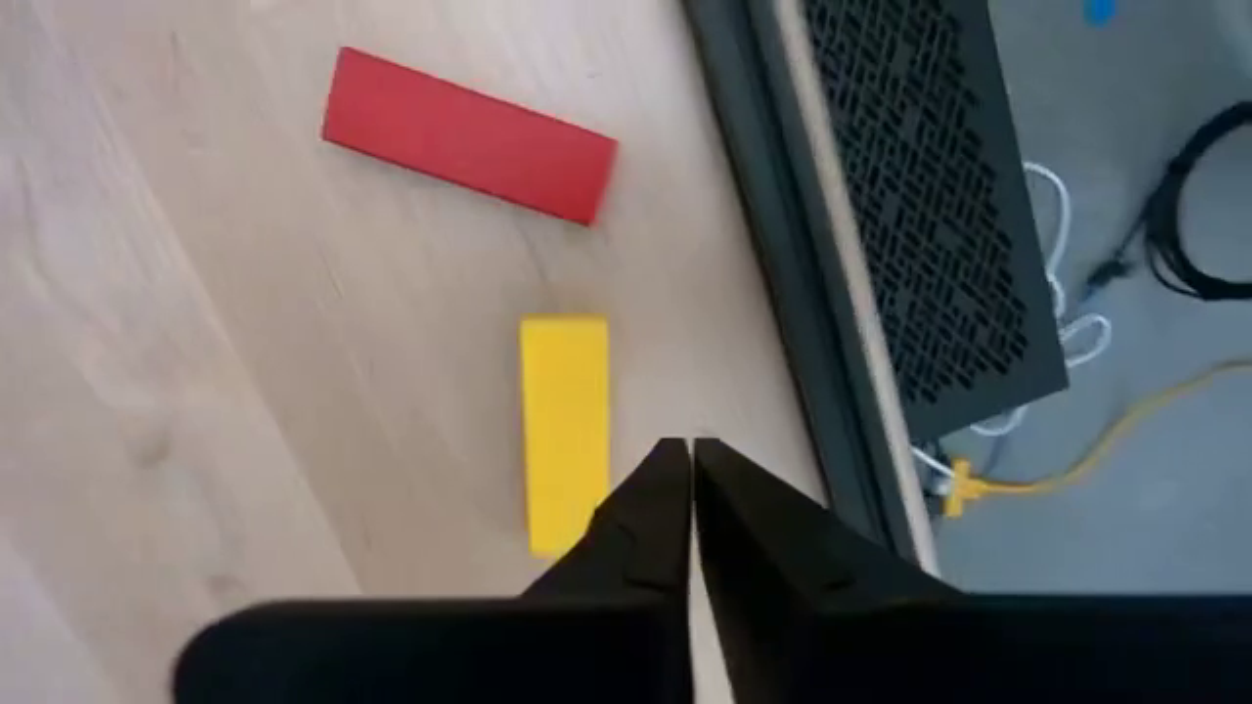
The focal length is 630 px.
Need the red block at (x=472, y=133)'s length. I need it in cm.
7.7
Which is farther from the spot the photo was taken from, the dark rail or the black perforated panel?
black perforated panel
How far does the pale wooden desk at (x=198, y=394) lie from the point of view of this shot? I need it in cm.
19.6
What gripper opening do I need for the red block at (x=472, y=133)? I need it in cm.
2.5
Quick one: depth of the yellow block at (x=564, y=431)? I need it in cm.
19.2
